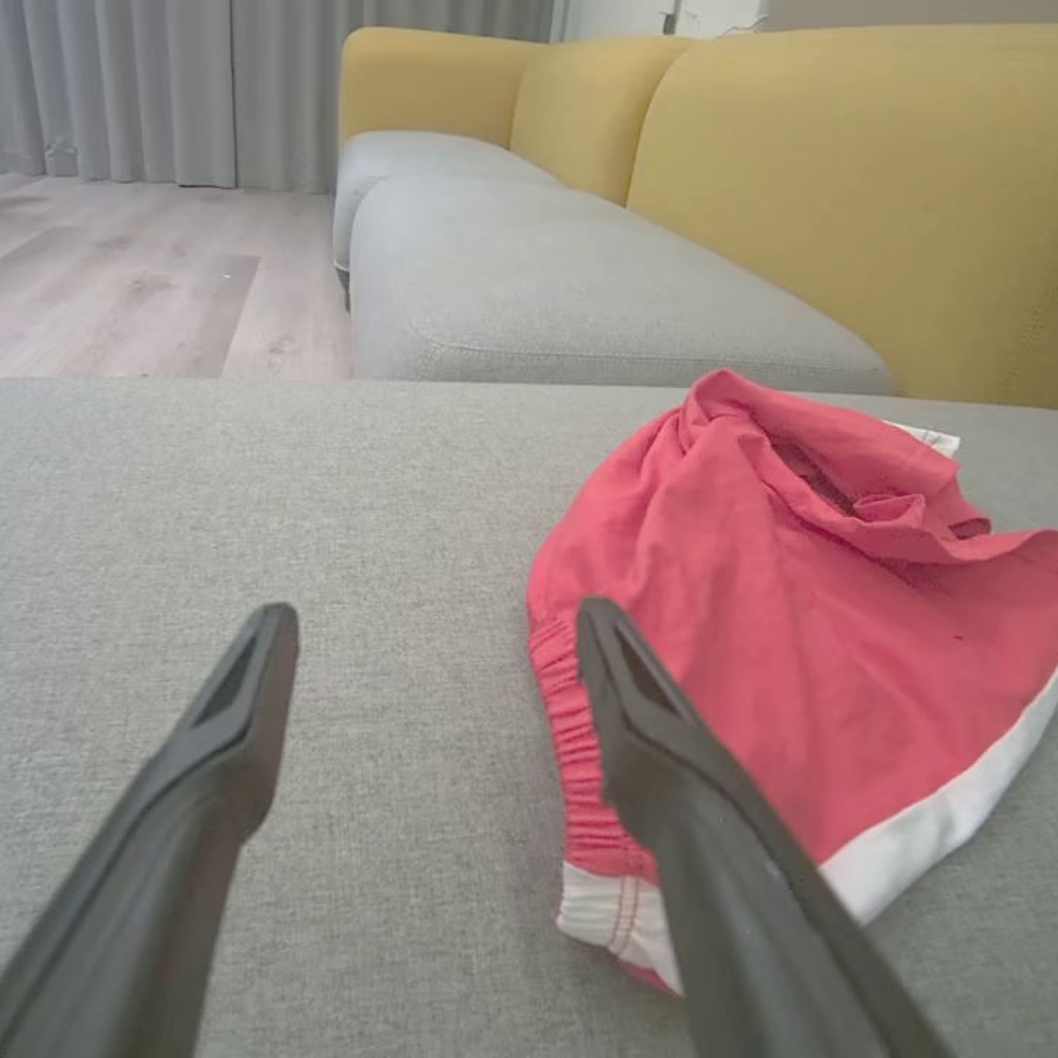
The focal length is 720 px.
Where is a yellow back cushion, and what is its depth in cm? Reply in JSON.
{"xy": [1036, 193], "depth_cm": 65.8}
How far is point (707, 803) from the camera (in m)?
0.070
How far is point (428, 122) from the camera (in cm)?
264.7
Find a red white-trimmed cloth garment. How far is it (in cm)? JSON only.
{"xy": [860, 626], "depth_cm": 26.4}
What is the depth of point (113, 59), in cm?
315.6
